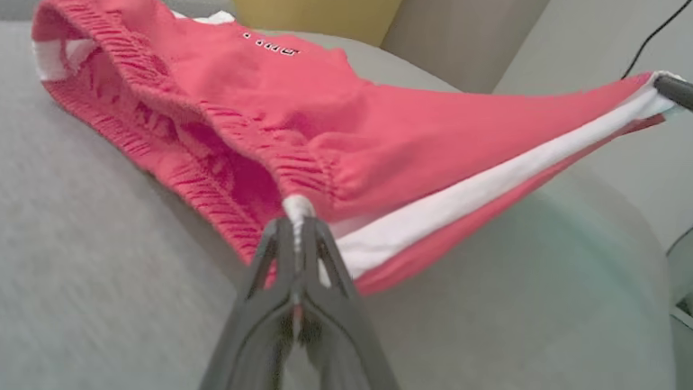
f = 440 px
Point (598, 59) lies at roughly 0.979 meters from the camera.
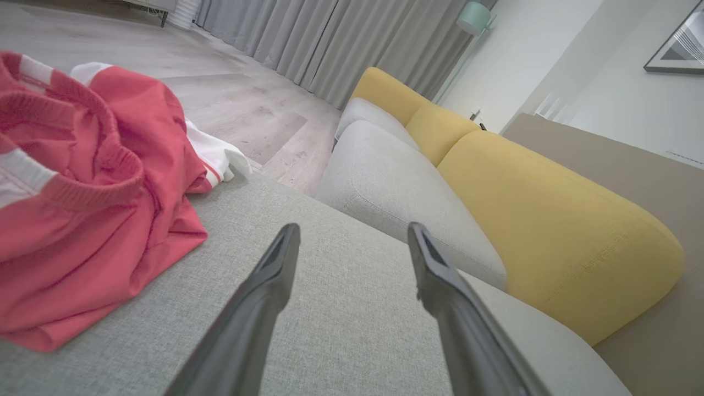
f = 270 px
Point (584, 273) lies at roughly 0.664 meters from the camera.
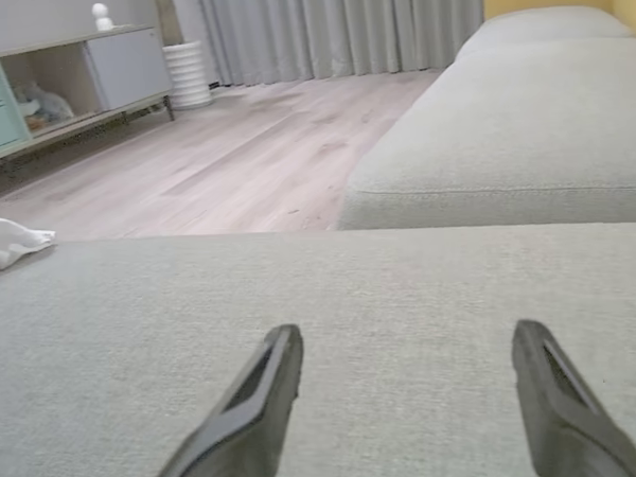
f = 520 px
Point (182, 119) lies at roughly 3.189 meters from the camera.
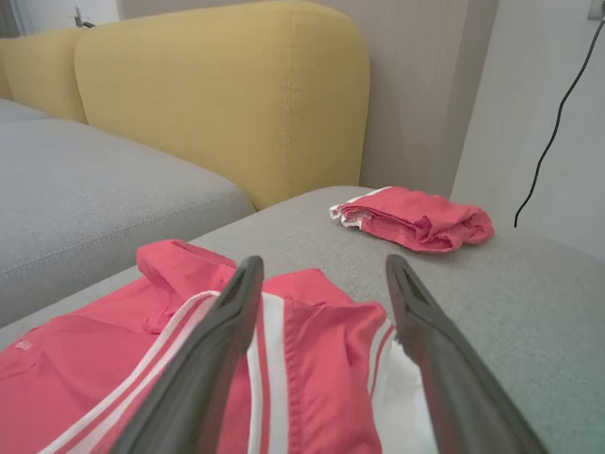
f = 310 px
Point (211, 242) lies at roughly 0.379 meters from the camera.
